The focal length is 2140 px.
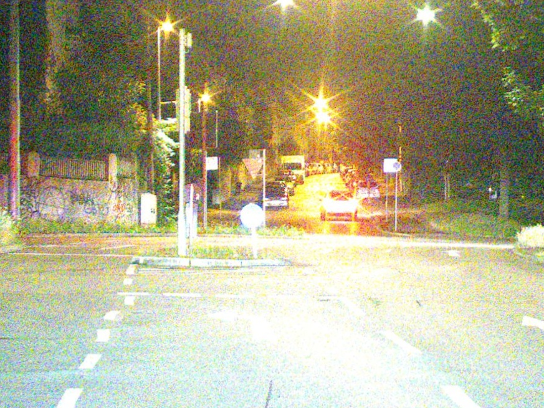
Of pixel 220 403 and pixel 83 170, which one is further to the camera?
pixel 83 170

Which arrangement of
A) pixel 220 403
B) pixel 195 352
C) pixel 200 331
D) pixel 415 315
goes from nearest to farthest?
pixel 220 403
pixel 195 352
pixel 200 331
pixel 415 315

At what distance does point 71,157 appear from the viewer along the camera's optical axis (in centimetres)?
7094

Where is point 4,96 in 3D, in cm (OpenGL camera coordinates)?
(-913, 365, -7310)

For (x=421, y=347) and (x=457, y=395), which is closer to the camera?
(x=457, y=395)

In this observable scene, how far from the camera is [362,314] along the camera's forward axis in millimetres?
25360

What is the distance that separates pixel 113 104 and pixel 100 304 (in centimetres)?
5010

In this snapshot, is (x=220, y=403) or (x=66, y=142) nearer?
(x=220, y=403)

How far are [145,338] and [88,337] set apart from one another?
56 centimetres

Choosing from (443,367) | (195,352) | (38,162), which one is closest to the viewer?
(443,367)

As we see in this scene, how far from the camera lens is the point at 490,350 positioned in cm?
2012

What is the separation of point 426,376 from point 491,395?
139 centimetres

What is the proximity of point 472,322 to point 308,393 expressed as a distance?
8812mm

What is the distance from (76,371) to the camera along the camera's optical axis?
17116 mm

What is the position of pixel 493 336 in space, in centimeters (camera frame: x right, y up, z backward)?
(233, -138, -2236)

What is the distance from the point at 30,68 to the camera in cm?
6882

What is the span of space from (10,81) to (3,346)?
178 feet

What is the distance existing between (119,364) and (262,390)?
2.27 metres

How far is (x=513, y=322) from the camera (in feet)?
80.3

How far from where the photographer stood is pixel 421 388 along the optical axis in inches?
648

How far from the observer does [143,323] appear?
74.5ft

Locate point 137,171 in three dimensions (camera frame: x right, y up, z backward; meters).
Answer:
(-4.63, 1.12, -73.72)

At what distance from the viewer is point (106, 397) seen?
50.2ft
